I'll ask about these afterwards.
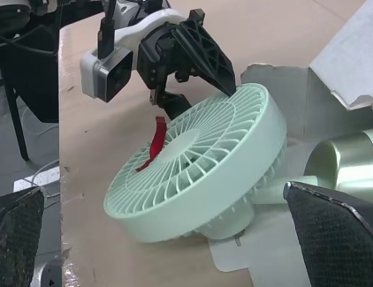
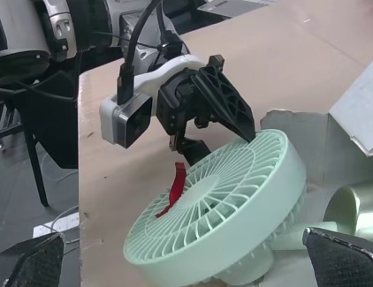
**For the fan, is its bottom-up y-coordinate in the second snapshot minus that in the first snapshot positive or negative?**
Negative.

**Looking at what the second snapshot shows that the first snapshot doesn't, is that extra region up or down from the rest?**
Up.

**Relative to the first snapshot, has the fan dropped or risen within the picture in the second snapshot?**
Dropped.

